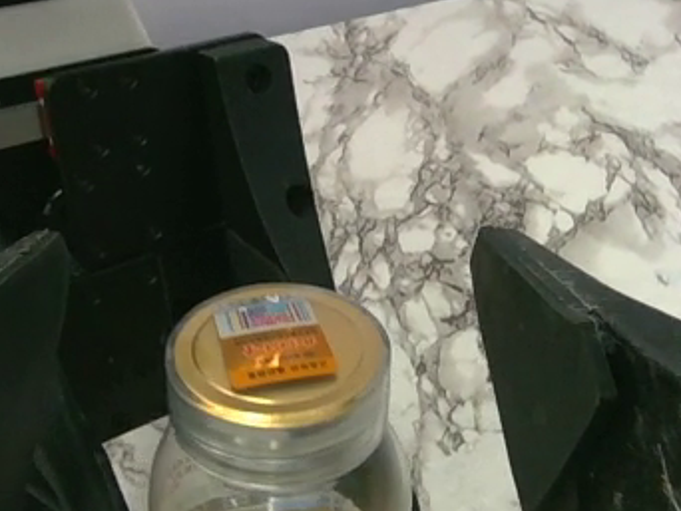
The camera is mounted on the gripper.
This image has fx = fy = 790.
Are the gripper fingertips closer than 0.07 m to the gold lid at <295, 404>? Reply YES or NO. YES
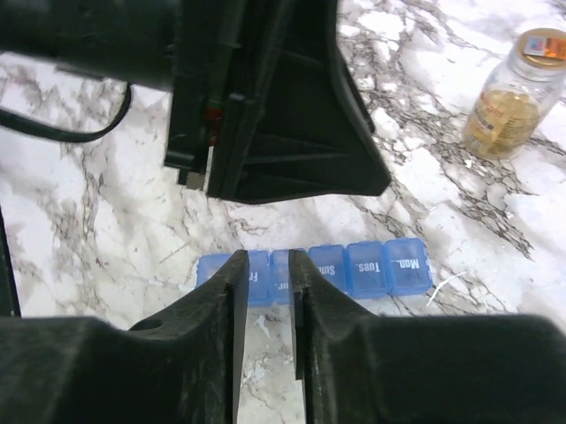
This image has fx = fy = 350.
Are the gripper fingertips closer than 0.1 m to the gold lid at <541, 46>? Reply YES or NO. NO
